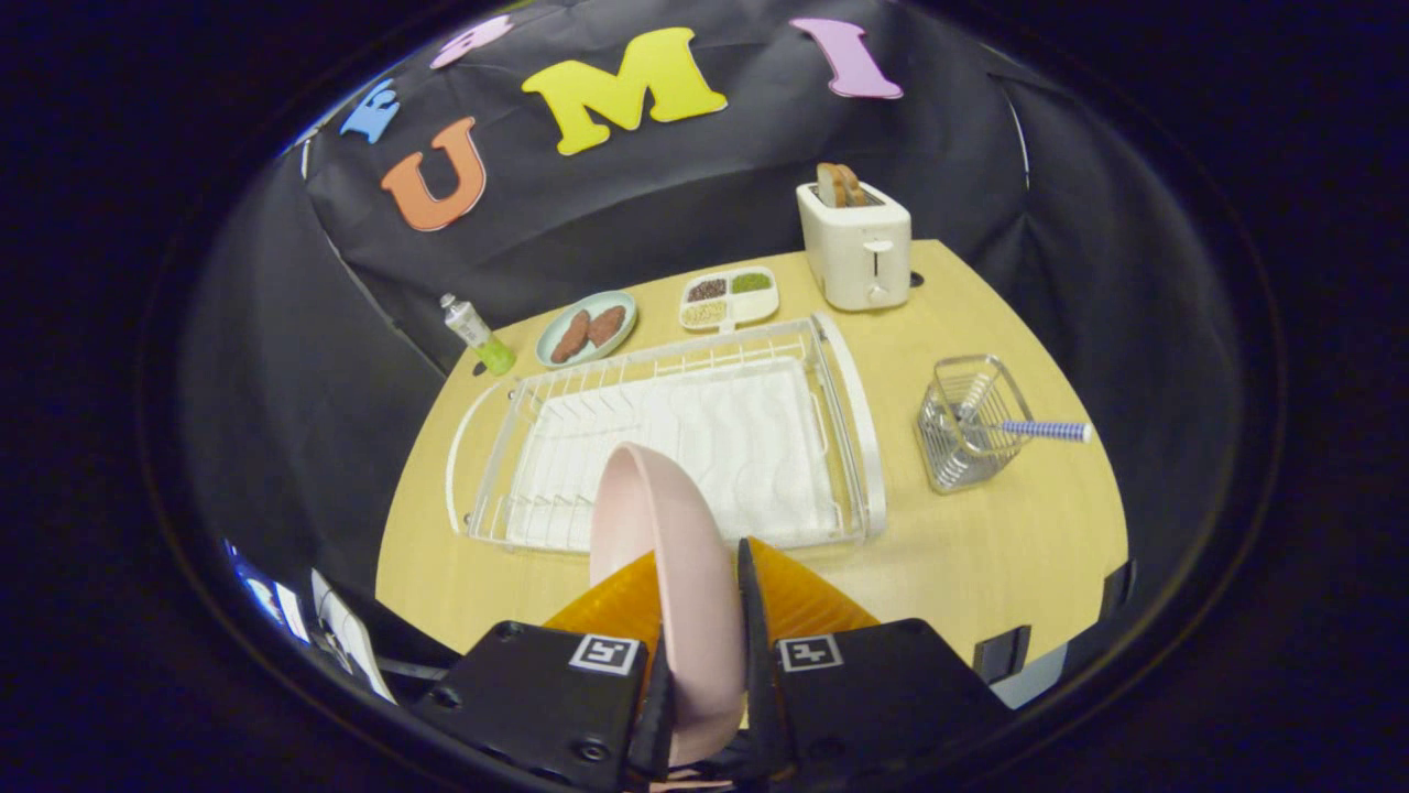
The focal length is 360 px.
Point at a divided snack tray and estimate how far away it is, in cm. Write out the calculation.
Location: (728, 297)
Opposite edges: (679, 310), (779, 292)
Span in pixels = √((779 - 679)² + (310 - 292)²) = 102 px
Physical span ≈ 16.6 cm
Depth = focal length × physical span / span in pixels = 360 × 16.6 / 102 = 58.6 cm
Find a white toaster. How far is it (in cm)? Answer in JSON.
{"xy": [856, 248], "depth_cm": 37.3}
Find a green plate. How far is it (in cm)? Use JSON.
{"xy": [587, 327], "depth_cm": 61.6}
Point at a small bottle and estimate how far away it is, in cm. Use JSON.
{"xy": [477, 334], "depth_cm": 53.7}
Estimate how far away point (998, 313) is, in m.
0.409
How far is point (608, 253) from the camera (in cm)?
68.0
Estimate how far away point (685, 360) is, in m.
0.481
